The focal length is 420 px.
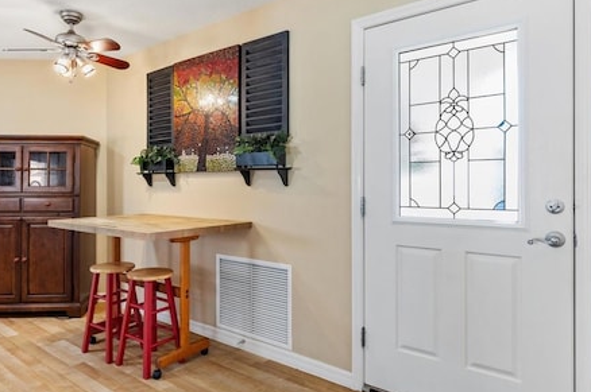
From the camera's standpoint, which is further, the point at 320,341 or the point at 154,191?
the point at 154,191

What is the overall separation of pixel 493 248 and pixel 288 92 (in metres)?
1.52

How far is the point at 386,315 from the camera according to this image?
2461 mm

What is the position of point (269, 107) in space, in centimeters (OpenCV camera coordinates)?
(-19, -62, 288)

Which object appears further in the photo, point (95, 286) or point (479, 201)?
point (95, 286)

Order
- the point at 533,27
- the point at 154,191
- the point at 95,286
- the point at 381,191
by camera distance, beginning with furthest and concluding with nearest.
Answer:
1. the point at 154,191
2. the point at 95,286
3. the point at 381,191
4. the point at 533,27

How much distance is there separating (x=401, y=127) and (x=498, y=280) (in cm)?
91

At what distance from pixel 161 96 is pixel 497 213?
274 centimetres

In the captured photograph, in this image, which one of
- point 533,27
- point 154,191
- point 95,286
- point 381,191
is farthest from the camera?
point 154,191

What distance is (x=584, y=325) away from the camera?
1963 millimetres

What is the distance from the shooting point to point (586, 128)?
1954mm

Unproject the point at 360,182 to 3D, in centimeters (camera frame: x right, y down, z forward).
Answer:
(37, -8, 252)

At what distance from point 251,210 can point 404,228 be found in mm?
1102

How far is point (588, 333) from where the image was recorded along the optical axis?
1.96 meters

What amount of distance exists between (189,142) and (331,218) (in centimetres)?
142

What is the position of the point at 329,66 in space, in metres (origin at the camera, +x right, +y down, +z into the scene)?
(0.20, -0.81, 2.64)

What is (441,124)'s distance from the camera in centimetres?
229

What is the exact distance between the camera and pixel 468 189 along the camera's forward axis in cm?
224

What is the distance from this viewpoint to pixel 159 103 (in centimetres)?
357

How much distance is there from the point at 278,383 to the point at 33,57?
3.80 meters

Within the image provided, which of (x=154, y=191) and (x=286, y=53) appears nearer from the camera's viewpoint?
(x=286, y=53)

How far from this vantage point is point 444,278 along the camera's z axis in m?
2.29

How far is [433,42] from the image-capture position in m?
2.29
